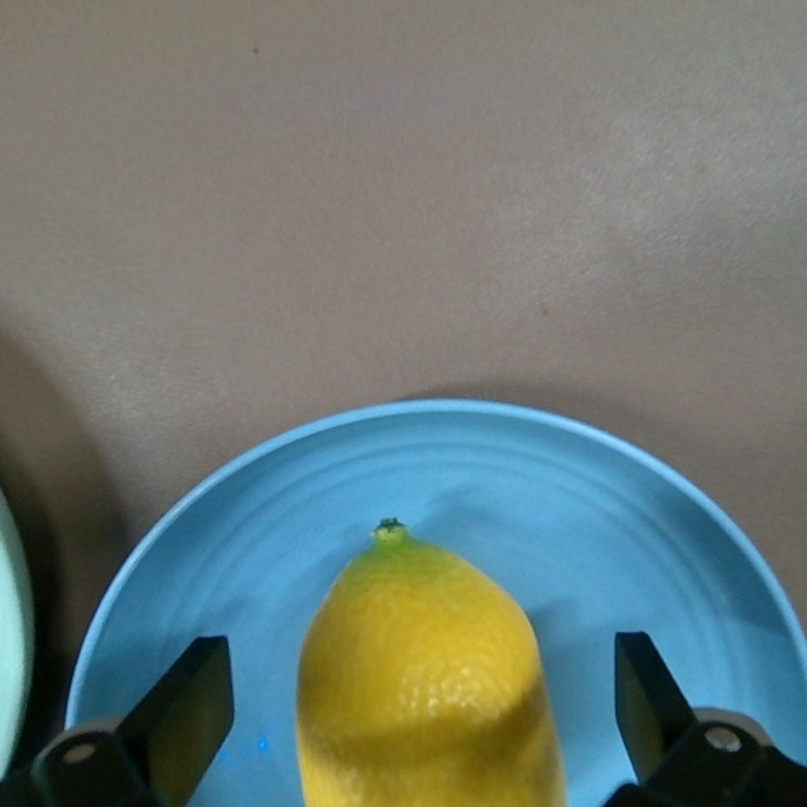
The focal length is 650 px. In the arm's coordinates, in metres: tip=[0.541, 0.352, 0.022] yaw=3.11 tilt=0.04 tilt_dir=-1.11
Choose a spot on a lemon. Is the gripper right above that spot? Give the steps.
Lemon: pixel (421, 688)
Going straight down, the gripper lands at: (425, 643)
Offset right in the image ≈ 0.003 m
Offset up in the image ≈ 0.009 m (measured in the arm's xy plane; from this camera angle, the point appears below the landing spot)
Image right, in the arm's axes = (cos(yaw), sin(yaw)) = (cos(3.11), sin(3.11)) = (-1.000, 0.032)
Image up, in the arm's axes = (-sin(yaw), cos(yaw)) = (-0.032, -1.000)
Move = offset right × image right + offset up × image up = 0.003 × (-1.000, 0.032) + 0.009 × (-0.032, -1.000) = (-0.003, -0.009) m
Goal = tip + move = (0.541, 0.352) + (-0.003, -0.009) = (0.538, 0.343) m
Distance to move = √((-0.003)² + (-0.009)²) = 0.009 m
Lined up (within 0.02 m)? 0.009 < 0.02, so yes
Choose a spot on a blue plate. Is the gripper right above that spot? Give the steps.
Blue plate: pixel (601, 538)
Going straight down, the gripper lands at: (425, 643)
Offset right in the image ≈ 0.046 m
Offset up in the image ≈ 0.023 m
Image right, in the arm's axes = (cos(yaw), sin(yaw)) = (cos(3.11), sin(3.11)) = (-1.000, 0.032)
Image up, in the arm's axes = (-sin(yaw), cos(yaw)) = (-0.032, -1.000)
Move = offset right × image right + offset up × image up = 0.046 × (-1.000, 0.032) + 0.023 × (-0.032, -1.000) = (-0.047, -0.022) m
Goal = tip + move = (0.541, 0.352) + (-0.047, -0.022) = (0.494, 0.330) m
Distance to move = √((-0.047)² + (-0.022)²) = 0.052 m
Lined up (within 0.02 m)? 0.052 ≥ 0.02, so no
